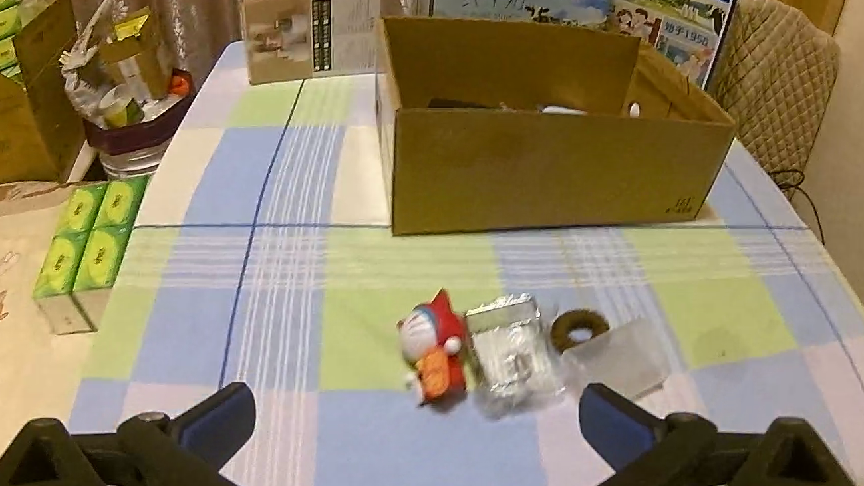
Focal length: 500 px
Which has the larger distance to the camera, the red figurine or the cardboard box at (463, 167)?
The cardboard box.
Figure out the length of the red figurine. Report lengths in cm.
Around 6.4 cm.
